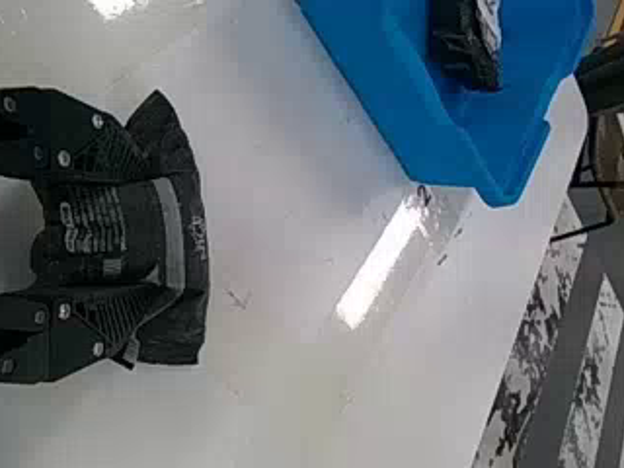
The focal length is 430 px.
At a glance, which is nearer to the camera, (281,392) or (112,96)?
(112,96)

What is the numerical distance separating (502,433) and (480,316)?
1.644 metres

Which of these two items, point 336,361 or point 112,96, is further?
point 336,361

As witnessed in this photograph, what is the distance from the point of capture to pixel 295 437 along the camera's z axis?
0.778 ft

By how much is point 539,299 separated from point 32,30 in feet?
7.270

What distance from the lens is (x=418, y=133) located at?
0.293 m

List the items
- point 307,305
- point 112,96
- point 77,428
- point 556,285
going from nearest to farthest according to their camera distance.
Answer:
1. point 77,428
2. point 112,96
3. point 307,305
4. point 556,285

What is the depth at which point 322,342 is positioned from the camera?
258 millimetres

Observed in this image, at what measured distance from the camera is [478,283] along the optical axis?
1.200 feet

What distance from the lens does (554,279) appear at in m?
2.132

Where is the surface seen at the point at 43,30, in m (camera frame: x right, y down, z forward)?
(-0.119, -0.090, 0.178)

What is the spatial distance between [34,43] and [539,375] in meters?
2.208

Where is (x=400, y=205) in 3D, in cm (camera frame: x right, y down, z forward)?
(6.4, -2.1, 31.6)

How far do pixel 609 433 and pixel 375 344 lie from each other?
2.700 meters

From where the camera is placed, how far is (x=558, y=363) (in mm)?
2059

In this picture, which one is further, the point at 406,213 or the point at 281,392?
the point at 406,213

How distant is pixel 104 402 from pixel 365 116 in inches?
9.41

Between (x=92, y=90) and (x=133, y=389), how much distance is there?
0.138m

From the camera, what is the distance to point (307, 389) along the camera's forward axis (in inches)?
9.70

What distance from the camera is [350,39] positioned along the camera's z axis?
266 millimetres

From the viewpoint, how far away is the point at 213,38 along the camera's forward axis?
0.757 feet

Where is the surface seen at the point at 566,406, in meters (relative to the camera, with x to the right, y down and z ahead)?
(1.187, 0.809, 2.056)

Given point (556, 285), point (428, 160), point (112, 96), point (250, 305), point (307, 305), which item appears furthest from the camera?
point (556, 285)
